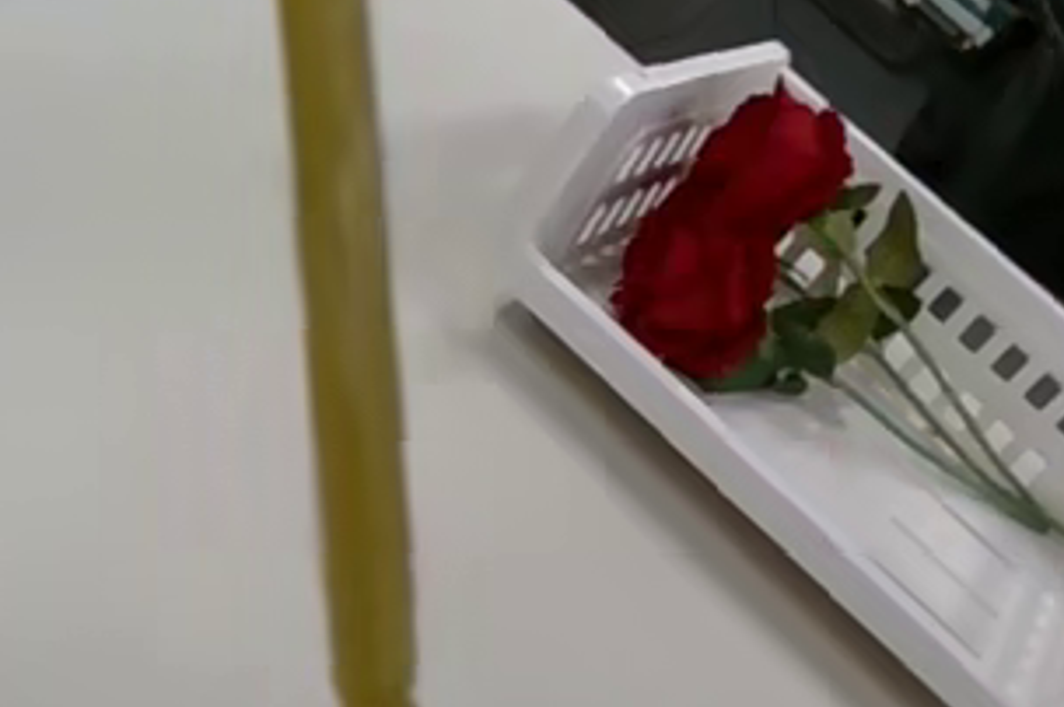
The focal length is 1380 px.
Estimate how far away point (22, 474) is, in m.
0.428
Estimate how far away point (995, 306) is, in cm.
79.4
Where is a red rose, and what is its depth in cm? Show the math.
Location: (691, 295)
Endpoints: (628, 254), (764, 325)
Apparent size = √((764 − 628)² + (325 − 254)²) = 153 px
True size ≈ 7.6 cm
Distance = focal length × true size / apparent size = 1380 × 7.6 / 153 = 68.5 cm
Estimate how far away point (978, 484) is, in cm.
79.1
